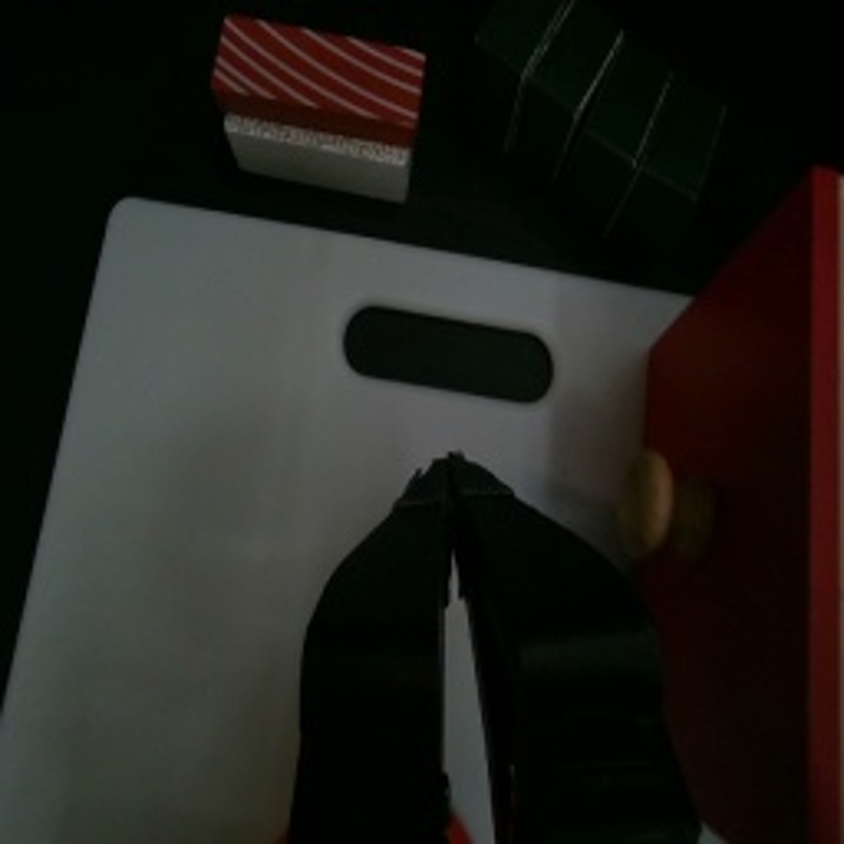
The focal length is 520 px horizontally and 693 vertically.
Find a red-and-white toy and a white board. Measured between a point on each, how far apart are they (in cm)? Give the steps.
Red-and-white toy: pixel (324, 97), depth: about 20.3 cm
White board: pixel (235, 433), depth: about 20.1 cm
Difference in the image plane: about 10.5 cm
Depth difference = 20.3 - 20.1 = 0.2 cm
Total distance = sqrt(difference in the image plane^2 + depth difference^2) = sqrt(10.5^2 + 0.2^2) = 10.5 cm
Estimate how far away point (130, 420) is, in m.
0.200
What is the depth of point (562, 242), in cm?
22.9
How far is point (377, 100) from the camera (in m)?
0.203
